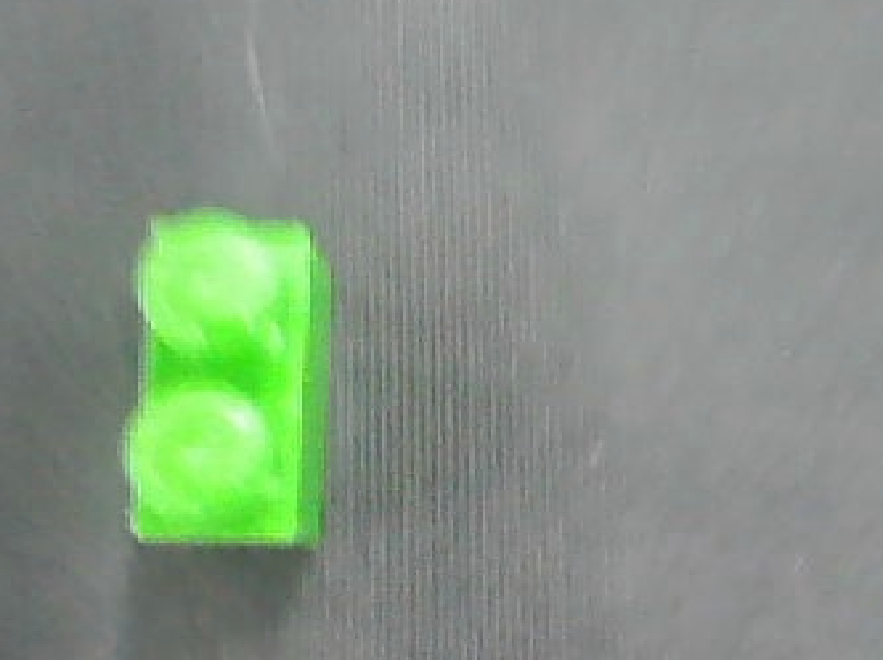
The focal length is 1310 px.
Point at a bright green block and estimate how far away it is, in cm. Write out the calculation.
Location: (232, 420)
Endpoints: (221, 542), (235, 216)
Size in the image = √((235 − 221)² + (542 − 216)²) = 326 px
True size ≈ 6.2 cm
Distance = focal length × true size / size in the image = 1310 × 6.2 / 326 = 24.9 cm
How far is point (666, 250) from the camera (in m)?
0.295
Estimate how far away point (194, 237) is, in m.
0.246
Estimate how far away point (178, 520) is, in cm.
24.2
